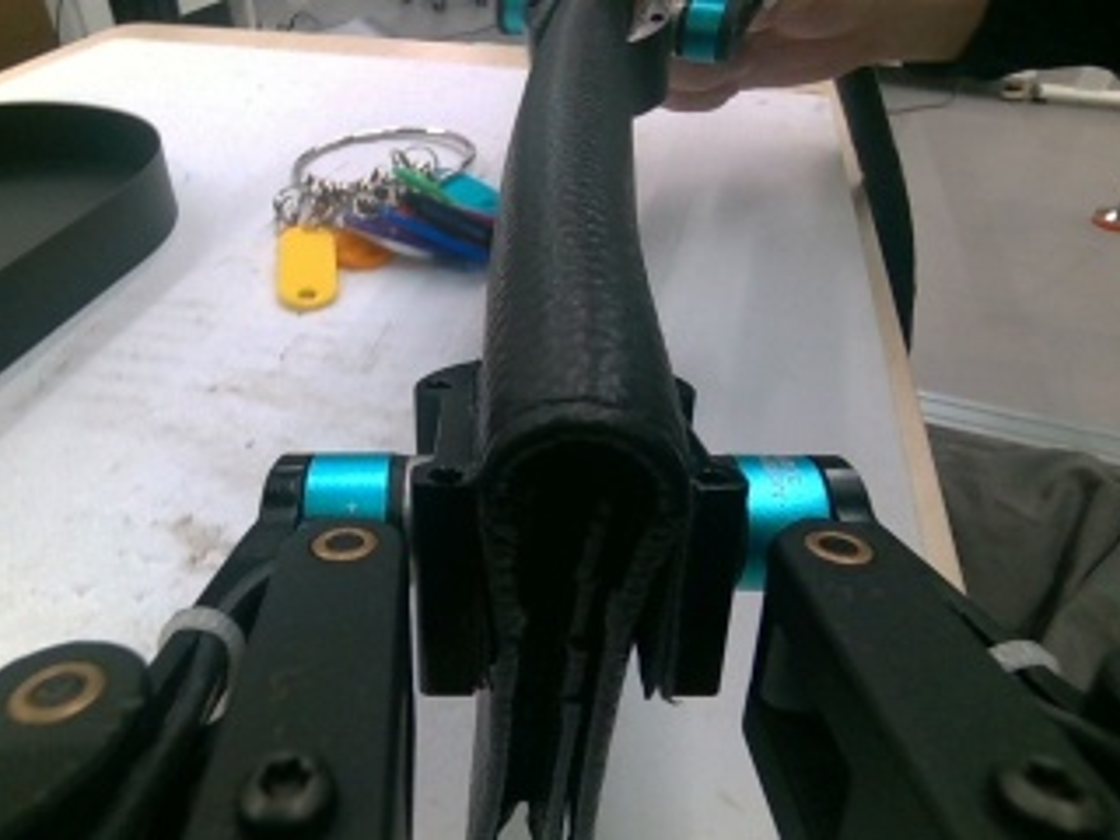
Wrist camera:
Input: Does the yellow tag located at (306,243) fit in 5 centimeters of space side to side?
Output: yes
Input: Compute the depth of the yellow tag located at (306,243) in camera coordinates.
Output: The depth is 29.1 centimeters.
